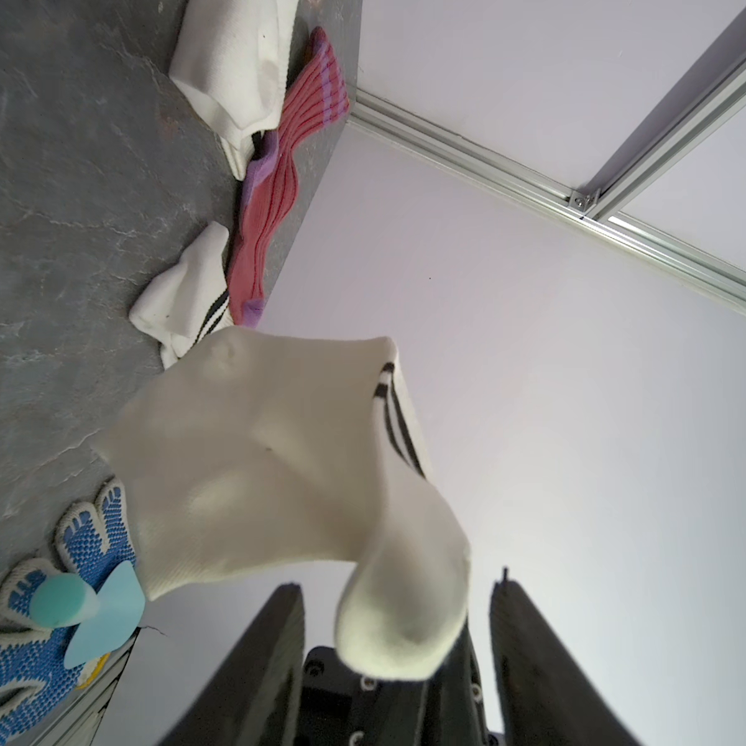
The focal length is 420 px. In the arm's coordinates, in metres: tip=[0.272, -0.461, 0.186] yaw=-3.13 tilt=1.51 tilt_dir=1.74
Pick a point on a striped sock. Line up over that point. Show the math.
Striped sock: pixel (315, 102)
Going straight down, the gripper lands: left of the picture
Offset right in the picture ≈ 0.141 m
Offset up in the picture ≈ -0.337 m
Picture right, in the arm's axes = (cos(yaw), sin(yaw)) = (cos(-3.13), sin(-3.13)) = (-1.000, -0.012)
Picture up, in the arm's axes = (-sin(yaw), cos(yaw)) = (0.012, -1.000)
Move = offset right × picture right + offset up × picture up = 0.141 × (-1.000, -0.012) + (-0.337) × (0.012, -1.000) = (-0.145, 0.335) m
Goal = tip + move = (0.272, -0.461) + (-0.145, 0.335) = (0.127, -0.126) m
Distance to move = √((-0.145)² + 0.335²) = 0.365 m
Lined up already (within 0.02 m)? 0.365 ≥ 0.02, so no
